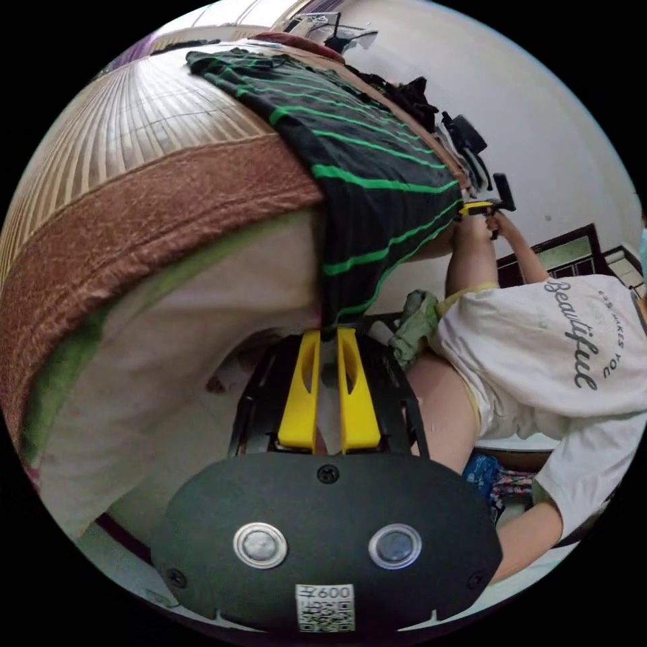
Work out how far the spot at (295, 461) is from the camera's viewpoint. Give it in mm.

49mm.

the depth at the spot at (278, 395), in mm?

78mm.

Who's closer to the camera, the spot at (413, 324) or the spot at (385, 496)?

The spot at (385, 496).

